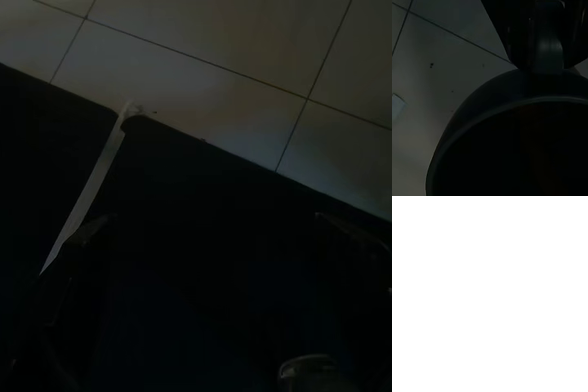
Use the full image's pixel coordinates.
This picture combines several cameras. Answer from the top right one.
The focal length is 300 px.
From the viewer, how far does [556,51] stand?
0.280 feet

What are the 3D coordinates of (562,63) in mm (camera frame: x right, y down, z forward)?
(21, -10, 88)

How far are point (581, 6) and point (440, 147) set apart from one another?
2.38 inches

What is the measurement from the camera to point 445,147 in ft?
0.32

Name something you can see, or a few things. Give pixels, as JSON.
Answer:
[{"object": "white floor tiles", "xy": [399, 138]}, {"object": "dark round bowl", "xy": [542, 168]}]

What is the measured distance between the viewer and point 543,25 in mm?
86

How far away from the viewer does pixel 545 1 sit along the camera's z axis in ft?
0.31

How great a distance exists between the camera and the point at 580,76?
9.6 centimetres

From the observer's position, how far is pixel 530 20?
0.08m

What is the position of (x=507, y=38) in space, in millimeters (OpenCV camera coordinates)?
(5, -16, 83)

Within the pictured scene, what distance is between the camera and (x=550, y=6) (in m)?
0.09

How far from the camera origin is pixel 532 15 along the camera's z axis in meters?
0.07
